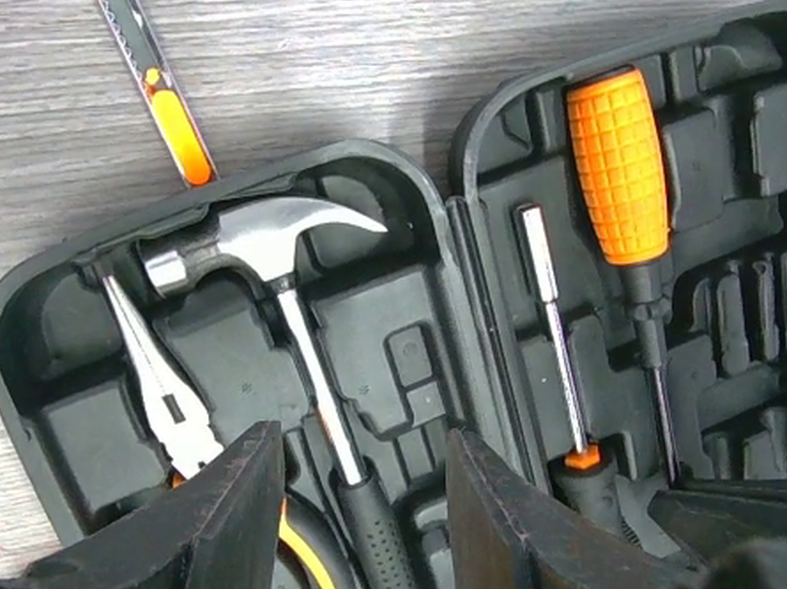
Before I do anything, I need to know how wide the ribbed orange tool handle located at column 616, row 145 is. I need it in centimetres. 2.7 cm
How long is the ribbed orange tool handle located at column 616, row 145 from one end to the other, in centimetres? 6.2 cm
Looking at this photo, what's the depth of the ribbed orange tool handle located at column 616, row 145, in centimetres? 22.6 cm
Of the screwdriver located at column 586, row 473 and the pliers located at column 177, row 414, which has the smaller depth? The pliers
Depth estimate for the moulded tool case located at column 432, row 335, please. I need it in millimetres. 235 mm
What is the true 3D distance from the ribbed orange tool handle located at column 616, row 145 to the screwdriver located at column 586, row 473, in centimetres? 12.2 cm
